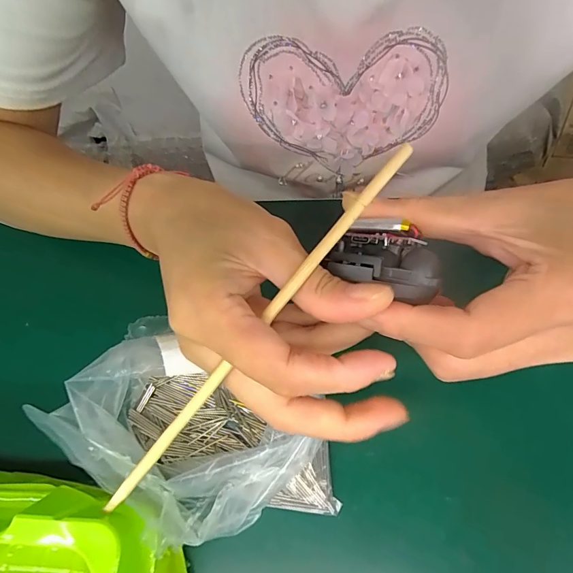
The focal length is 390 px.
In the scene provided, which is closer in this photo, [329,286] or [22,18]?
[329,286]

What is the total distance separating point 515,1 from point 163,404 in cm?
28.7

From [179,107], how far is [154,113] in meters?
0.06

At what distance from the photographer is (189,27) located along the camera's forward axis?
0.21 m

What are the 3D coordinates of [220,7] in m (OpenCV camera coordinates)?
(-0.036, -0.150, 0.209)

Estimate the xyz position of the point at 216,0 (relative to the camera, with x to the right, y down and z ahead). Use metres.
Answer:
(-0.037, -0.152, 0.206)

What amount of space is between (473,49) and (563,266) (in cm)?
15.2

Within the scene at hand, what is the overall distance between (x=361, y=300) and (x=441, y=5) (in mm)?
170

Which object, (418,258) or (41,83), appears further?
(41,83)

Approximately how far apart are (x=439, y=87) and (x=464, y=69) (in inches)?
0.60

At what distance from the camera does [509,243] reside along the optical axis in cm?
15.7

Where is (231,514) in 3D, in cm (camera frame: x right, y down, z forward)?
(-2.4, 10.0, 17.0)

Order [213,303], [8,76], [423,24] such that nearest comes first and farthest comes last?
[213,303] → [423,24] → [8,76]

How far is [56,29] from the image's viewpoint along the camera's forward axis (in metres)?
0.22

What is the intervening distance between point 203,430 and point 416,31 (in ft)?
0.82

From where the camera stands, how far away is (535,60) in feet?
0.74

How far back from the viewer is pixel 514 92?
9.67 inches

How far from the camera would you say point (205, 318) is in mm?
141

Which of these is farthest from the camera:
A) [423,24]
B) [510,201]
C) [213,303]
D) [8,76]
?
[8,76]

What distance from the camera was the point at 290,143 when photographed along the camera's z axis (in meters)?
0.28

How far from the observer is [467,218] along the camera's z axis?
16.6cm

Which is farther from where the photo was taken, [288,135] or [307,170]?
[307,170]

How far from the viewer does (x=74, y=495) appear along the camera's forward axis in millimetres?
170
